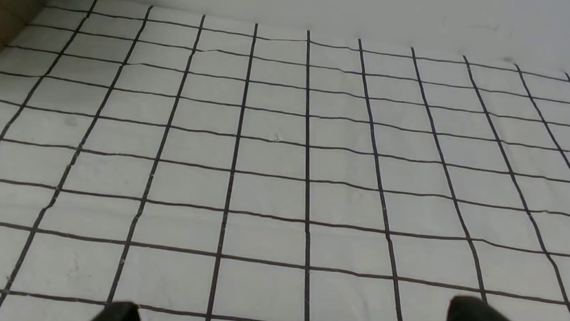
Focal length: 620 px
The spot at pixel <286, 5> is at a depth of 61.1 centimeters.
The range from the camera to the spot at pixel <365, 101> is 52.4 centimeters.
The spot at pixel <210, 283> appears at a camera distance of 32.8 centimeters.
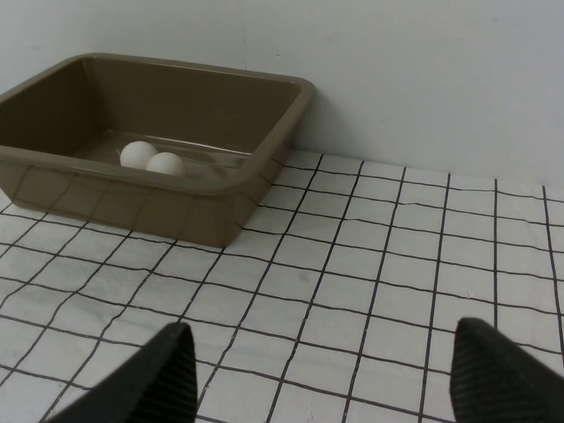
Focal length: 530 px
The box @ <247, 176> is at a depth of 44.5 centimeters.
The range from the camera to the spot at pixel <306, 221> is 55.1 centimeters.
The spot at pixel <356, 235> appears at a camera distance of 52.9 centimeters.
